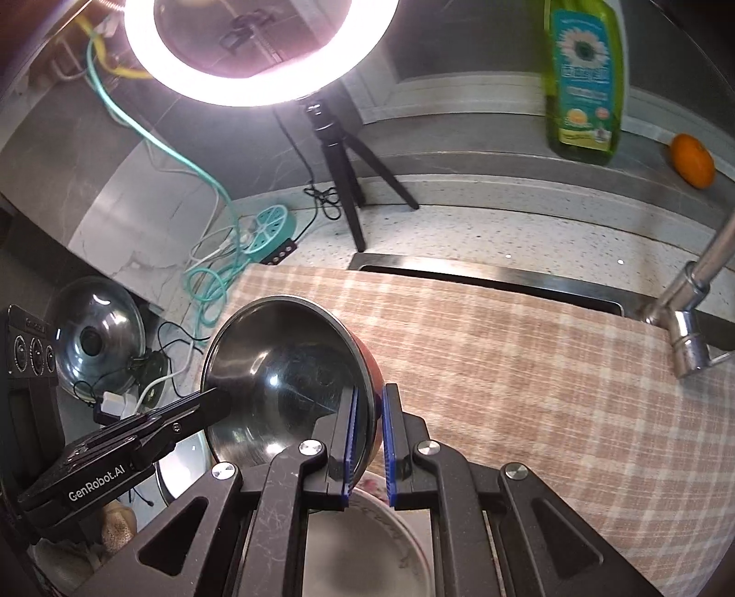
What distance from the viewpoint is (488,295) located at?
0.848ft

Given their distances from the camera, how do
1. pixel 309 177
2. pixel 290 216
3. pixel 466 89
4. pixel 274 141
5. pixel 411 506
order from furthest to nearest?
1. pixel 290 216
2. pixel 309 177
3. pixel 274 141
4. pixel 466 89
5. pixel 411 506

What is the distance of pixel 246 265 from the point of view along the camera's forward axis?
0.47 metres

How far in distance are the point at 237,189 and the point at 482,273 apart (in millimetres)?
520

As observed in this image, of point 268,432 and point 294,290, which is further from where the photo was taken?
point 294,290

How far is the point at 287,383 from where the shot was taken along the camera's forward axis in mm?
165

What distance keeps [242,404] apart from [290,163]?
0.40 m

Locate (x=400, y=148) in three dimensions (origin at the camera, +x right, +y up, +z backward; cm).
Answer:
(4.3, 23.4, -33.6)

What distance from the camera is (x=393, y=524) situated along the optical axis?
16.5cm

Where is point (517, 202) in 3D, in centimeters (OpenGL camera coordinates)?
(19.1, 15.0, -30.6)

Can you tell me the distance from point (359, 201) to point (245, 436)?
0.37 meters

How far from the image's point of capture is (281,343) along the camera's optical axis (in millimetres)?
166

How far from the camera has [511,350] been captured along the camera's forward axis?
9.08 inches

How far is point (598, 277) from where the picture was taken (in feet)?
0.80

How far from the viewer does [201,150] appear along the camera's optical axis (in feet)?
1.37

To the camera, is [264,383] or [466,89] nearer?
[264,383]

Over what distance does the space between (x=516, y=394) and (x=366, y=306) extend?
0.18 meters

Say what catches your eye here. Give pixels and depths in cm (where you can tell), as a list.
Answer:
- tap [689, 317]
- white patterned dish [381, 542]: 17.6 cm
- glass pot lid [99, 340]
